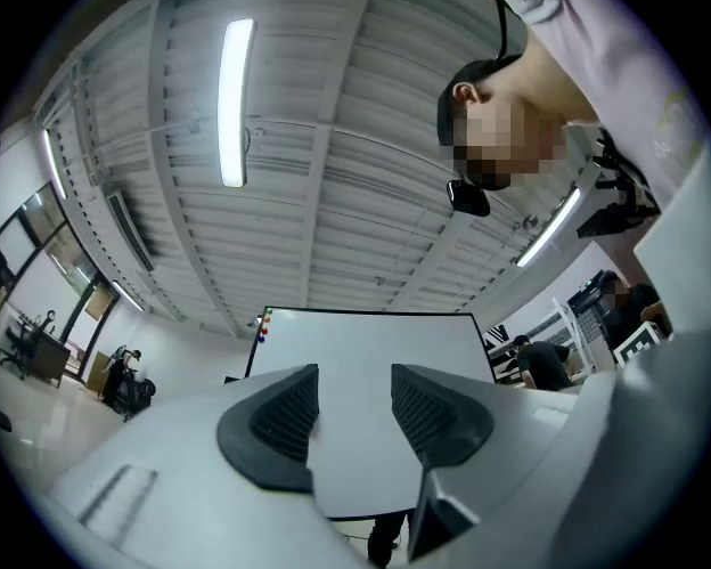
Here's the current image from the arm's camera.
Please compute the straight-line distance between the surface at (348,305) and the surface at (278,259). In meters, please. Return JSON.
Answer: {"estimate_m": 1.47}
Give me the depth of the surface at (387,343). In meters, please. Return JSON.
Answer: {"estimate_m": 0.79}
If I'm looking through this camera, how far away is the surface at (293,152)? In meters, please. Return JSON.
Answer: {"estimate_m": 1.24}
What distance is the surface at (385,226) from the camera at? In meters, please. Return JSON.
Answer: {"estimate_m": 1.87}
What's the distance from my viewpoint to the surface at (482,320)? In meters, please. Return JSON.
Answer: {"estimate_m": 3.28}
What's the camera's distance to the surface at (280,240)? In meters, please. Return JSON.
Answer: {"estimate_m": 1.99}
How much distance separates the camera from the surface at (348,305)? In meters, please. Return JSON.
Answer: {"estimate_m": 3.12}
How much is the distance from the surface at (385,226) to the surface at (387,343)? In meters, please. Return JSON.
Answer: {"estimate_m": 1.45}
